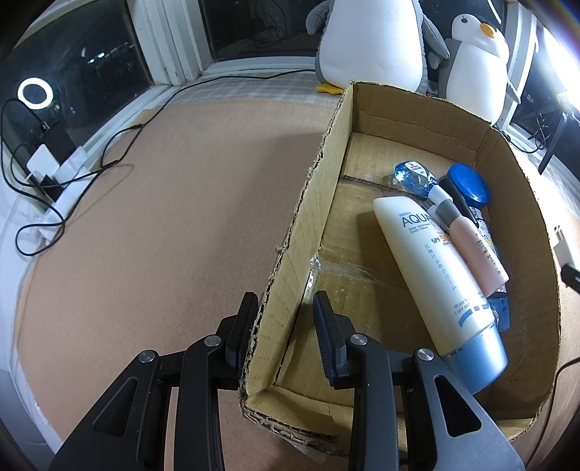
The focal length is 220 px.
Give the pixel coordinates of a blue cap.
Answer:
[475,360]

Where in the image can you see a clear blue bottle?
(413, 177)

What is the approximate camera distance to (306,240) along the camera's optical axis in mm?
114

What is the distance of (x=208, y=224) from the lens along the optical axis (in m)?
0.17

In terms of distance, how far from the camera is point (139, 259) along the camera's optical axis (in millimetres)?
164

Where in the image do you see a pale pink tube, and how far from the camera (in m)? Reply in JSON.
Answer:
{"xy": [478, 250], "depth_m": 0.099}

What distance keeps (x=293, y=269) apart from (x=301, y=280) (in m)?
0.02

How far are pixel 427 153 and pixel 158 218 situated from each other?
0.28 m

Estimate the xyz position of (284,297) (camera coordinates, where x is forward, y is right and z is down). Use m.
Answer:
(0.094, -0.001, 0.024)

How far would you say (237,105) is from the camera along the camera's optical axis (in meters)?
0.28

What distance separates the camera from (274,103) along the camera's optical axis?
0.27 meters

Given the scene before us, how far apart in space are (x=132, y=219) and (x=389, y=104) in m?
0.29

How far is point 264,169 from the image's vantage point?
0.20 m

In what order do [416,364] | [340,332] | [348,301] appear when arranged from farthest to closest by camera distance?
[348,301], [340,332], [416,364]

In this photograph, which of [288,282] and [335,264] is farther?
[335,264]

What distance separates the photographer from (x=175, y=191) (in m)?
0.20

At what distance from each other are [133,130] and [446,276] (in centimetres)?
47.7

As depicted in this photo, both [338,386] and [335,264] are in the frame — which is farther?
[335,264]

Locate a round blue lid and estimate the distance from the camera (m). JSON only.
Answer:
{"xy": [468, 184], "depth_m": 0.147}

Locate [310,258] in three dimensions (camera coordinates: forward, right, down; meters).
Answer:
(0.132, 0.015, 0.010)

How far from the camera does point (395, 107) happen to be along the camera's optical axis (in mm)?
178
